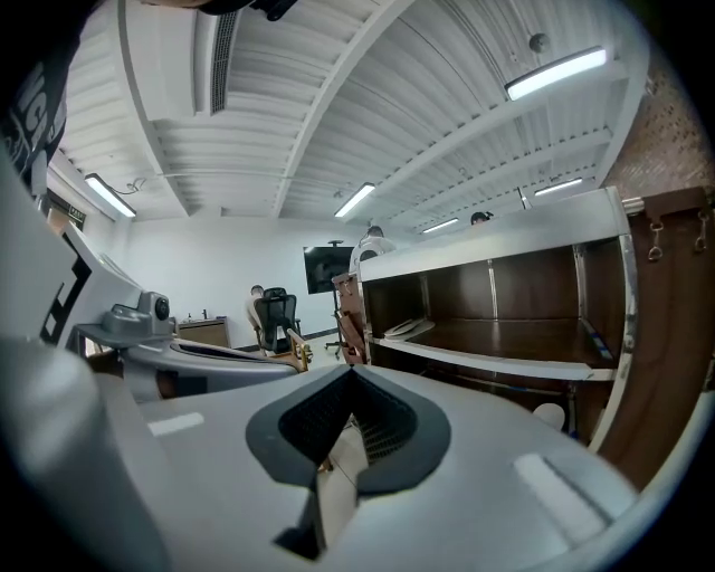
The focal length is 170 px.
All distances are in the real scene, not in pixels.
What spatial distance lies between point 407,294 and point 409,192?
335.7 cm

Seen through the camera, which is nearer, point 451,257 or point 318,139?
point 451,257

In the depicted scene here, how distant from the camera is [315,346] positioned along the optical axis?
2870 mm

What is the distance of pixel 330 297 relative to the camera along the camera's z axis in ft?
12.108

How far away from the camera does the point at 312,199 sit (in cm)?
314.4

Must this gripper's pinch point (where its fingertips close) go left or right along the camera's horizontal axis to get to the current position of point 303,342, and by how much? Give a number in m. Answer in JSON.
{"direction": "left", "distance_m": 0.198}

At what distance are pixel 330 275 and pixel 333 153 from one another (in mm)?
1775

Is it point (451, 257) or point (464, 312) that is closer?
point (451, 257)

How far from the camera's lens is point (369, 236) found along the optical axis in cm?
194.1

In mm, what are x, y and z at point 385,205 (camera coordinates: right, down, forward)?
(778, -1867, 3807)

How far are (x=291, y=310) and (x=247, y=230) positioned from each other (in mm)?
2093

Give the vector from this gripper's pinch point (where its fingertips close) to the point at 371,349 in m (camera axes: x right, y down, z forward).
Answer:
(0.078, 0.215, 0.538)

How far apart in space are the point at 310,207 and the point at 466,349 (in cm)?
376.8

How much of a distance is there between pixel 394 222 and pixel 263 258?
3.679 m

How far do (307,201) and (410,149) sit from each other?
7.088 feet

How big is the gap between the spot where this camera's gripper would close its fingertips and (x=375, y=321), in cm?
58.4

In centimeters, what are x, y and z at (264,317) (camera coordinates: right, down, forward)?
(-107.5, 42.8, 185.9)

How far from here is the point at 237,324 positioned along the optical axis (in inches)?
103.68

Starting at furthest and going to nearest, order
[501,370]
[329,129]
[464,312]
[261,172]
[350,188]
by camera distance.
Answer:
[350,188], [261,172], [329,129], [464,312], [501,370]

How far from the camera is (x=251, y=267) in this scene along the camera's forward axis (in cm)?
289.4

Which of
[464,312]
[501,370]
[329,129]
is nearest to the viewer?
[501,370]

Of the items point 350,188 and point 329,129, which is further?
point 350,188

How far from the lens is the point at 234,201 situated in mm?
2574

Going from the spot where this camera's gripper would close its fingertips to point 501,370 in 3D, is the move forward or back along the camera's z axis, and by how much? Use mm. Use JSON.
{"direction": "forward", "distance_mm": 168}

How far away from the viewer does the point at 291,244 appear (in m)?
3.377

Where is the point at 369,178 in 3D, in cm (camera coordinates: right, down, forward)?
(27.7, -186.1, 271.5)

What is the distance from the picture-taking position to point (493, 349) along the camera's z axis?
0.347 metres
